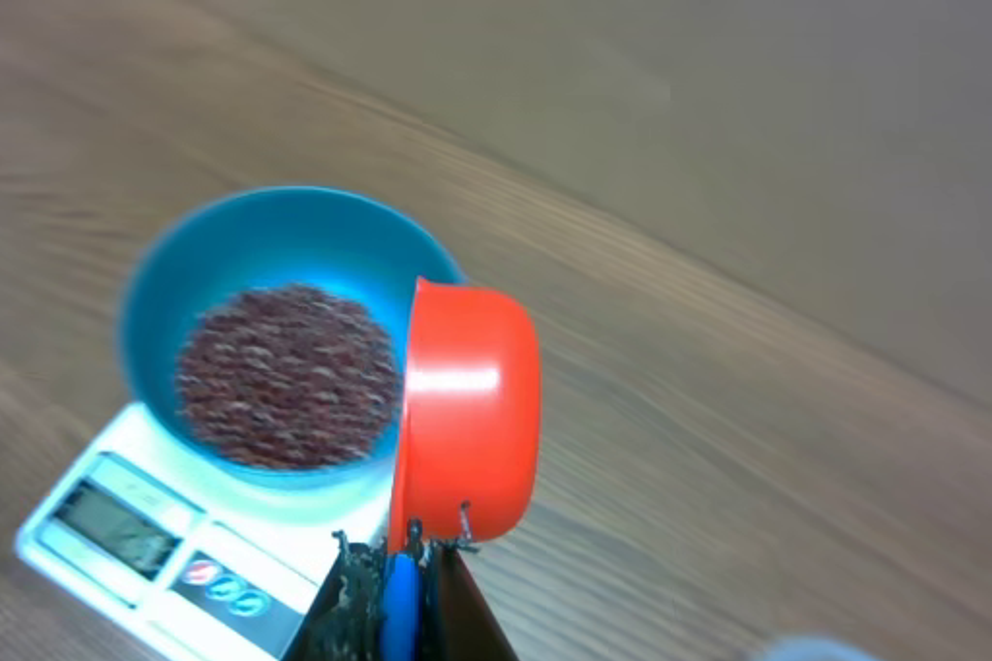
What's the straight-line gap from fingertip to the blue bowl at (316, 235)?
A) 18cm B) 29cm

B)

